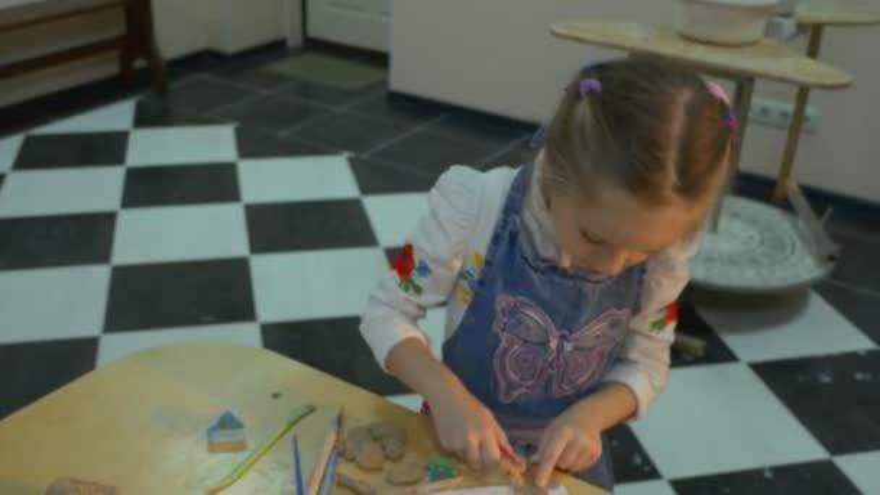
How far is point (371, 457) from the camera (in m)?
0.759
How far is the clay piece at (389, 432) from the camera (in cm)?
79.3
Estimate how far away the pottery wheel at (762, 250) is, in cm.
210.2
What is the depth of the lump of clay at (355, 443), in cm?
77.4
